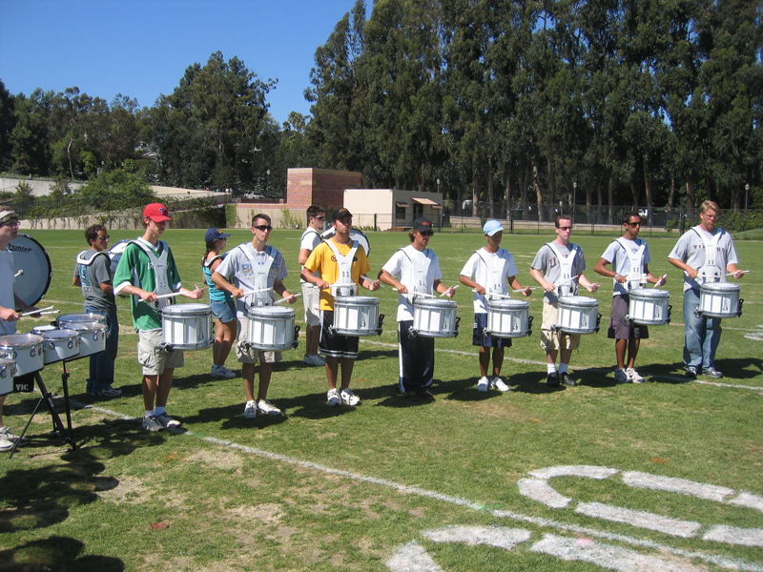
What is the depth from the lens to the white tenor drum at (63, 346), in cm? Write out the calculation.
Edge pixels: (44, 346), (79, 346)
Real span parallel to the image plane: about 28.5 cm
Span in pixels = 79 - 44 = 35 px
Focal length: about 650 px
Distance = focal length * real span / span in pixels = 650 * 28.5 / 35 = 529.3 cm
